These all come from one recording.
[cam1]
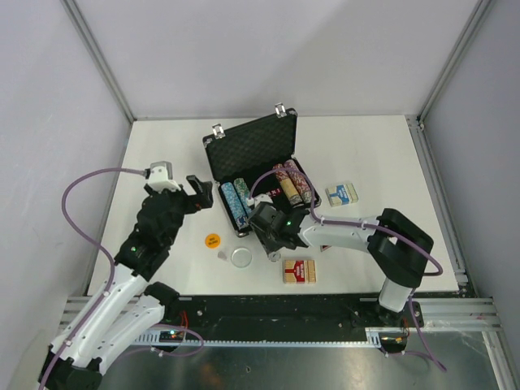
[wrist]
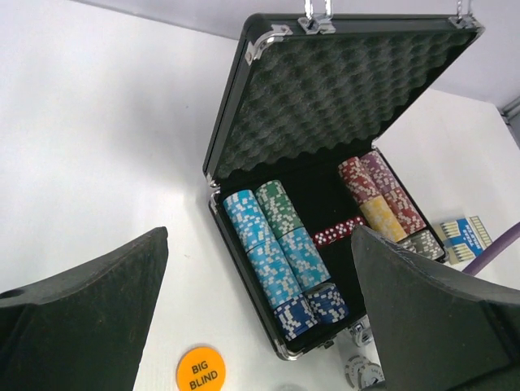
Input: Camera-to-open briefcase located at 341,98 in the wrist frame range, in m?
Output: 0.362
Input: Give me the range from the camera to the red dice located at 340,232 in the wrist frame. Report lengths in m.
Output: 0.422
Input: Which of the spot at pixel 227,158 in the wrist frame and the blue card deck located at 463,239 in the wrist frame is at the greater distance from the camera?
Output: blue card deck located at 463,239 in the wrist frame
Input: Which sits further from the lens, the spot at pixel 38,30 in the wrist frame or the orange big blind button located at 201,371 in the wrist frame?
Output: spot at pixel 38,30 in the wrist frame
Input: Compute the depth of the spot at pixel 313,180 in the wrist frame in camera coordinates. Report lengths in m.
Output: 0.454
